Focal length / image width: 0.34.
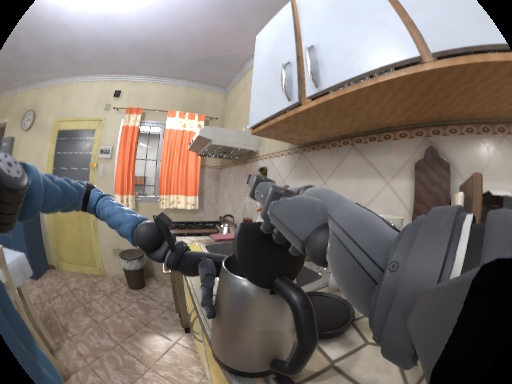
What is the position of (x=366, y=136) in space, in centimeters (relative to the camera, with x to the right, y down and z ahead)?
(44.4, -22.3, 58.8)

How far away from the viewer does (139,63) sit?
130.9 centimetres

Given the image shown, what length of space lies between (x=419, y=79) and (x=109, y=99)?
2.646m

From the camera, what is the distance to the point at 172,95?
183.8 cm

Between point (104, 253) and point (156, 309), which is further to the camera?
point (104, 253)

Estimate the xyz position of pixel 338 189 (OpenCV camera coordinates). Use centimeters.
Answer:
(36.4, -1.1, 71.9)

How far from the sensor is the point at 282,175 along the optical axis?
1.083 meters

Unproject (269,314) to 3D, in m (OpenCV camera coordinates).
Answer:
(0.018, 0.163, 0.195)

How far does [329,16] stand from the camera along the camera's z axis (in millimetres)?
332

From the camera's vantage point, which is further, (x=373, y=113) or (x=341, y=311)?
(x=373, y=113)

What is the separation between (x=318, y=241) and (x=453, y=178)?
0.615 m

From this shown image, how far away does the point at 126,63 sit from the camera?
1.235 meters

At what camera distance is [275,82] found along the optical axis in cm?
61.2

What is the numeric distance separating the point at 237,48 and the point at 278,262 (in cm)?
186.1

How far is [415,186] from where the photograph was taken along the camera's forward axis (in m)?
0.395

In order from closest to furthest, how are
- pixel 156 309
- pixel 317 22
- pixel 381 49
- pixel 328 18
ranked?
1. pixel 381 49
2. pixel 328 18
3. pixel 317 22
4. pixel 156 309

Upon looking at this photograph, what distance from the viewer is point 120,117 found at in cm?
154.4

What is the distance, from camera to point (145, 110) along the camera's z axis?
66.71 inches

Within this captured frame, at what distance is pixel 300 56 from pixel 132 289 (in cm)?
243.9

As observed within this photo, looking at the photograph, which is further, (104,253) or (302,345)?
(104,253)

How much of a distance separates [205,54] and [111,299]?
8.931 ft

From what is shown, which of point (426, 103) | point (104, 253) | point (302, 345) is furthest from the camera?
point (104, 253)

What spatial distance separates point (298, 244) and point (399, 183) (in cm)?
61.6
